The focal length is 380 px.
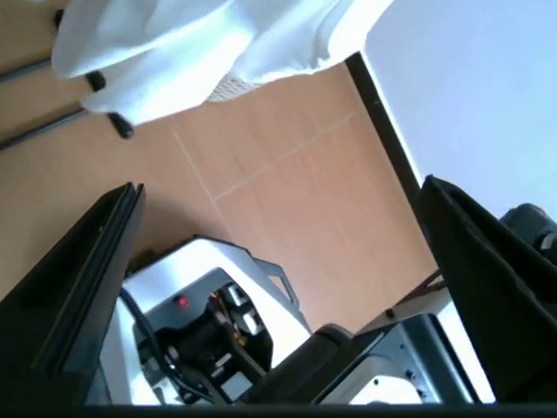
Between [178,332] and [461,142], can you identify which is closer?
[178,332]

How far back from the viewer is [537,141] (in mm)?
1288

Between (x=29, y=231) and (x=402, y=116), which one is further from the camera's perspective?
(x=402, y=116)

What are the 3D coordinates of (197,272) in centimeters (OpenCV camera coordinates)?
(-21.7, 16.9, 100.3)

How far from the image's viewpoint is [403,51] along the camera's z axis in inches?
57.43

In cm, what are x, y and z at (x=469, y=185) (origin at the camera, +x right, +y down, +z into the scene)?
(75.6, -9.4, 156.5)

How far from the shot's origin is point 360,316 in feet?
5.373

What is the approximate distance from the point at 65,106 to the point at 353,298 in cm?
128.8

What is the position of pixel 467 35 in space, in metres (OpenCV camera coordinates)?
(0.609, -0.564, 1.271)

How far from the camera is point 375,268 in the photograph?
1.695 m

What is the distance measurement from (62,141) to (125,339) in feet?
2.016

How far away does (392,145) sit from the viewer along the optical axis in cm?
171.0

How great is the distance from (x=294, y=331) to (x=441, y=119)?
97.3cm

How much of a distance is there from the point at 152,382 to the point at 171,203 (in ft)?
1.808

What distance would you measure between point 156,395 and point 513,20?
1.456 metres

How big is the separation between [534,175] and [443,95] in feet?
1.353

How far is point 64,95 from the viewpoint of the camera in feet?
3.576

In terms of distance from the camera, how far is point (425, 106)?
4.971ft

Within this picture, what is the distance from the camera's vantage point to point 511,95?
127.3 cm

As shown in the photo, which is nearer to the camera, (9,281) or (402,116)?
(9,281)

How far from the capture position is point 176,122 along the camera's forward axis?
4.146ft

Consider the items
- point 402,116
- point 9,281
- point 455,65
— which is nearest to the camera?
point 9,281

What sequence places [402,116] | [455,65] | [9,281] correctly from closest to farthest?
[9,281], [455,65], [402,116]
